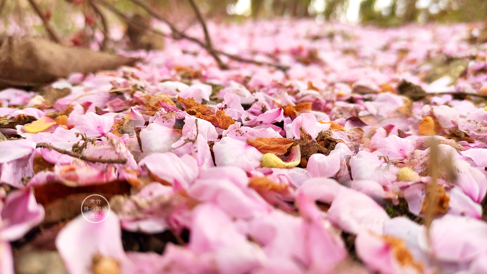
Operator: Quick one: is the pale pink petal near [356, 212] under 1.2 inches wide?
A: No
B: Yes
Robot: B
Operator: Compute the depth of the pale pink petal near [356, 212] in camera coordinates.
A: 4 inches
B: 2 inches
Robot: A
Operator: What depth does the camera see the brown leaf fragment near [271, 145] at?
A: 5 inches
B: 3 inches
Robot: A
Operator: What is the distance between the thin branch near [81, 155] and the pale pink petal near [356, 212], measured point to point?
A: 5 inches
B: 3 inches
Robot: B
